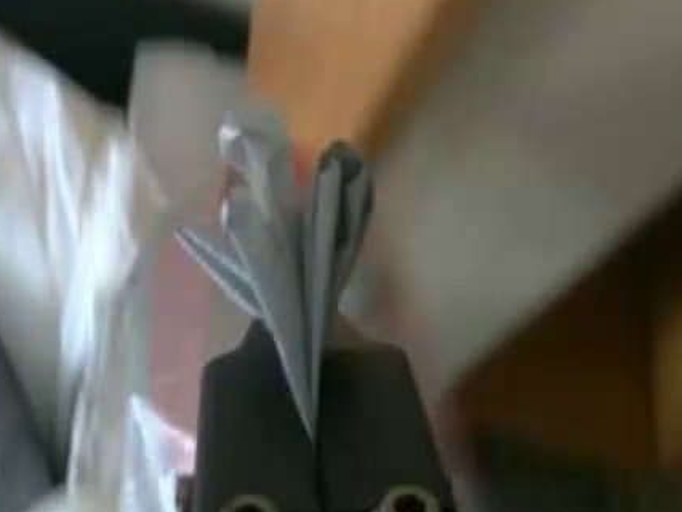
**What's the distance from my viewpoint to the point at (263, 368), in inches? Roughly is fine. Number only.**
5

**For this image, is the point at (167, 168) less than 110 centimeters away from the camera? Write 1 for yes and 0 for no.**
1

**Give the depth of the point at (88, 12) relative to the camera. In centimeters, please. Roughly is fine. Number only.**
75

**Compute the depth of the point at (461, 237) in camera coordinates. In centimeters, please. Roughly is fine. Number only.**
45

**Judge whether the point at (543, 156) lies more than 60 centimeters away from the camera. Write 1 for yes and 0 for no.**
0

